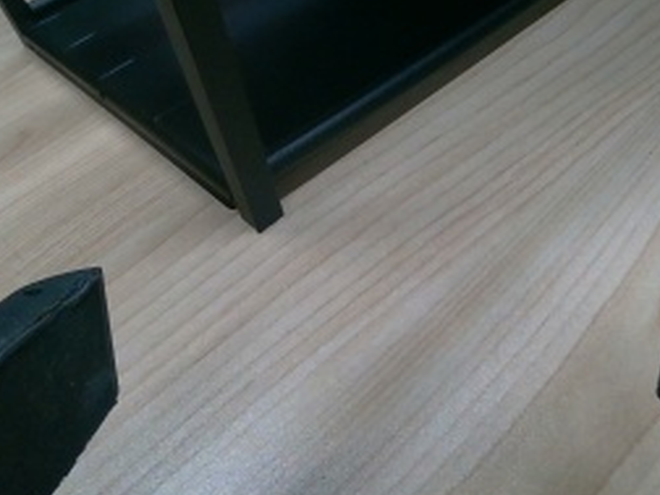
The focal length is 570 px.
depth of point (485,108)
Tell me briefly.
Point (485,108) has a depth from the camera of 25.7 centimeters.
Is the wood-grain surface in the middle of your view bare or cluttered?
Bare
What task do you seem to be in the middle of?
Unclear; nothing is being held
Work out how far the spot at pixel (506,336) is from the camera's viewpoint. Answer in a sentence.
In this image, the depth of the spot at pixel (506,336) is roughly 18.0 centimeters.
Compare the depth of point (339,252) and point (611,362); which is closer to the camera? Tell me briefly.
Depth-wise, of point (339,252) and point (611,362), the nearer is point (611,362).
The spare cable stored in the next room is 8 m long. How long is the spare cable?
8 m
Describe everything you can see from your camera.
A pale surface with wood grain fills most of the view. At the top is part of a dark, box-like frame with a corner post standing on the surface. A dark, blunt piece that looks like a gripper finger comes in from the lower left, and a tiny dark bit shows at the right edge.
